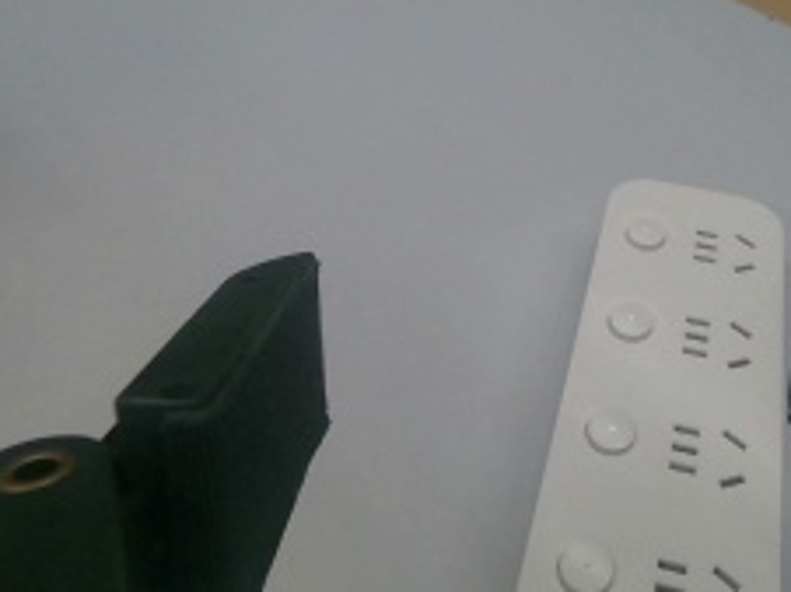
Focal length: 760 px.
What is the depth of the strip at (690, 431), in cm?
22.1
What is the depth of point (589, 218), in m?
0.322
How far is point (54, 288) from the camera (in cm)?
29.3
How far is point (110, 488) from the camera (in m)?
0.062
